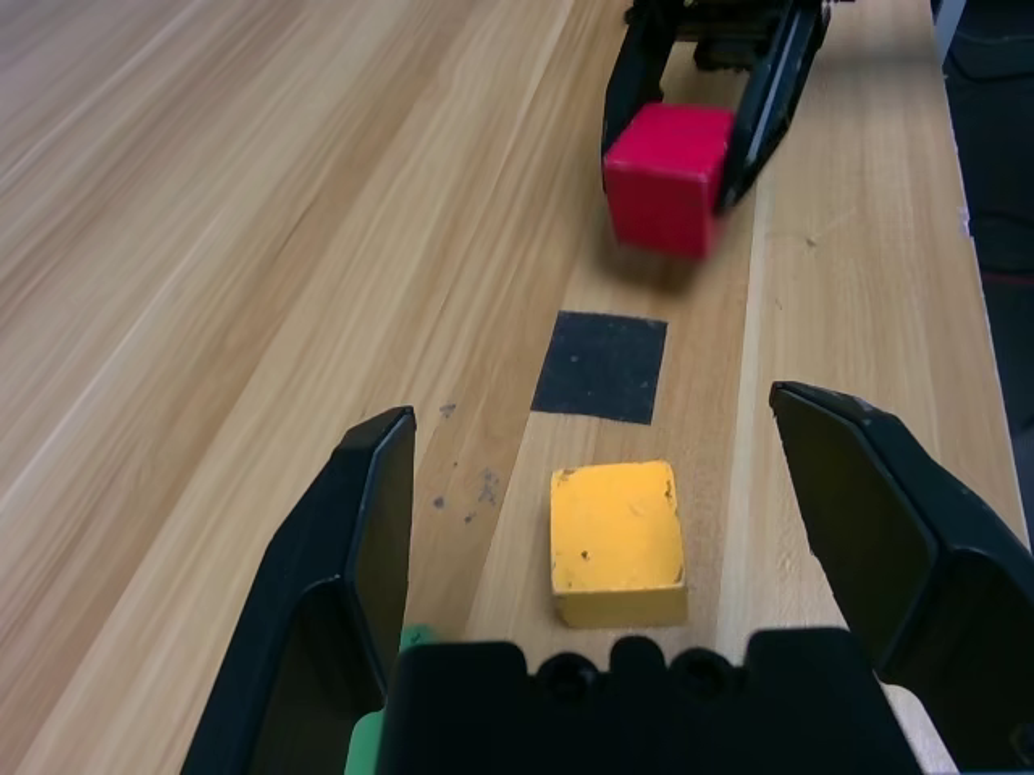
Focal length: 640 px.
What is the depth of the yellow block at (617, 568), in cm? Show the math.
Physical span ≈ 5.1 cm
Edge pixels: (612, 466), (621, 625)
Span in pixels = √((621 − 612)² + (625 − 466)²) = 159 px
Depth = focal length × physical span ÷ span in pixels = 640 × 5.1 ÷ 159 = 20.5 cm
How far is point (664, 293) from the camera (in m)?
0.291
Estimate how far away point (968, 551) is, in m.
0.071
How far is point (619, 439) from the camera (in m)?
0.252
